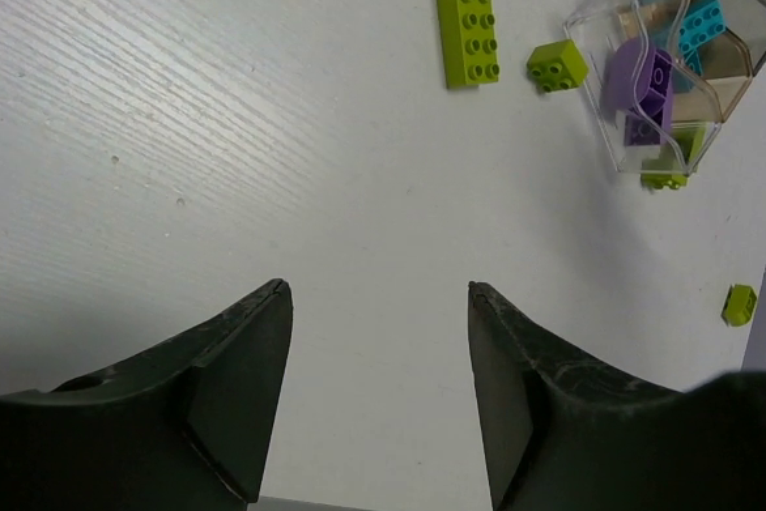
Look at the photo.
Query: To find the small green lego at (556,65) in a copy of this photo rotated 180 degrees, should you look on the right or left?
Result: left
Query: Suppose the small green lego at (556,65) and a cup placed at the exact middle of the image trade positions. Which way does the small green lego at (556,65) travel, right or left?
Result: left
